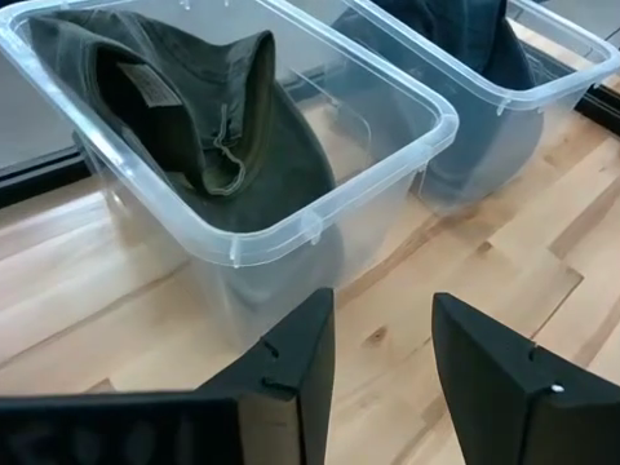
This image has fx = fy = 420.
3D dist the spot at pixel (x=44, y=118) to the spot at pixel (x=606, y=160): 206.8 cm.
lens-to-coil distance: Not visible.
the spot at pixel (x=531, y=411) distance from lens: 5.7 cm.
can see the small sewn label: Yes.
